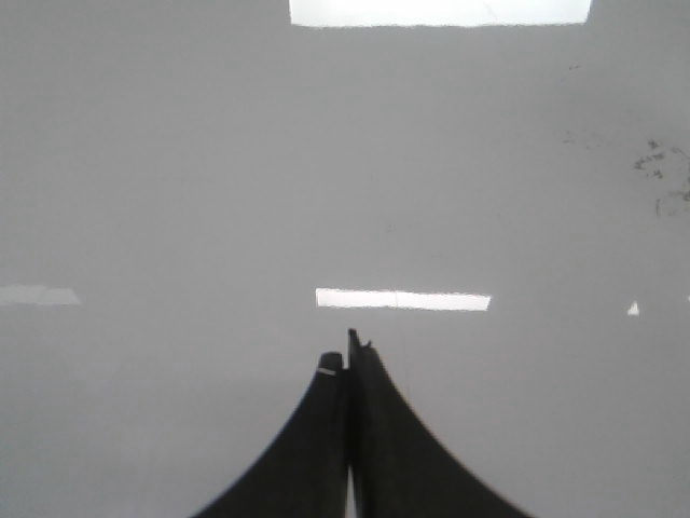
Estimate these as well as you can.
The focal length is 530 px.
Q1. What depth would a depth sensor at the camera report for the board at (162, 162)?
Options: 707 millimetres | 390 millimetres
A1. 390 millimetres

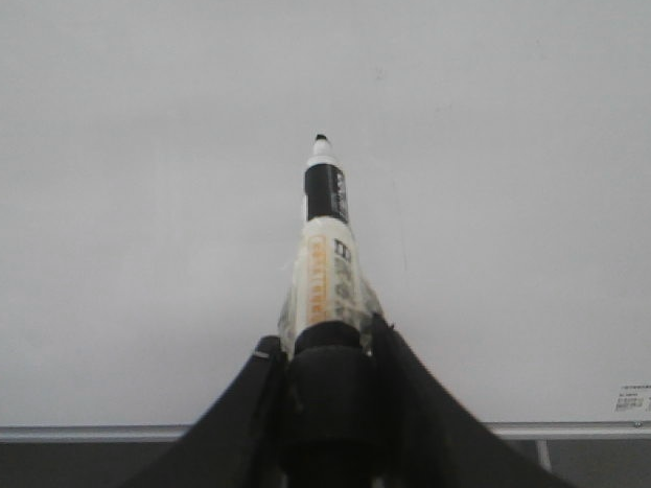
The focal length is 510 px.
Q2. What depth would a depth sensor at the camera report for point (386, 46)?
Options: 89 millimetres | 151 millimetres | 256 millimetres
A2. 256 millimetres

